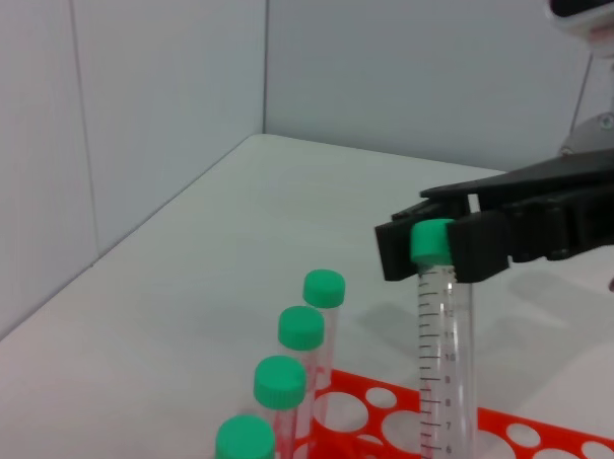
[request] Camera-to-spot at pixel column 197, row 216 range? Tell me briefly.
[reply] Close to 23.6 inches.
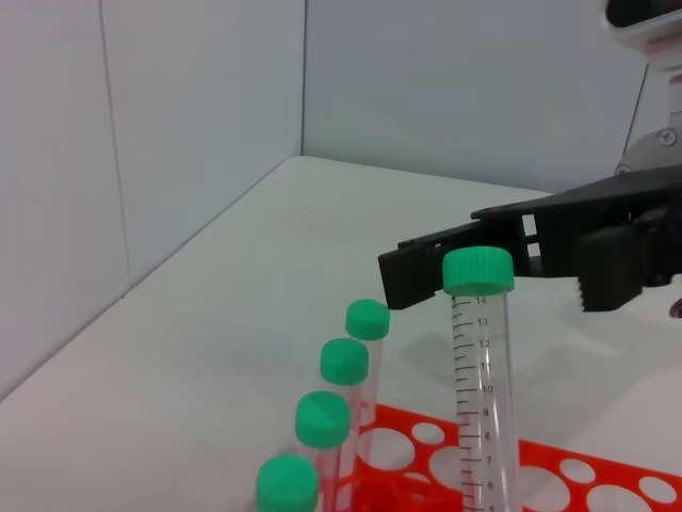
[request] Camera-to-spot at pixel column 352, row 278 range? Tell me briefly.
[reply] Close to 22.0 inches.
